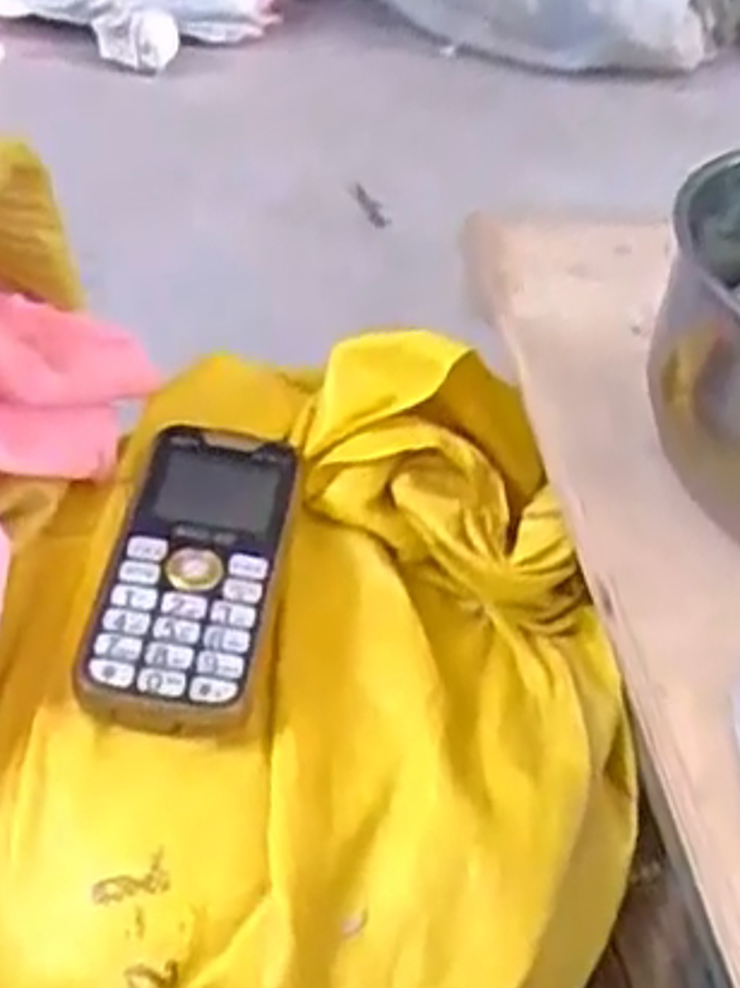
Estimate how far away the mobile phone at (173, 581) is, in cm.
48.7
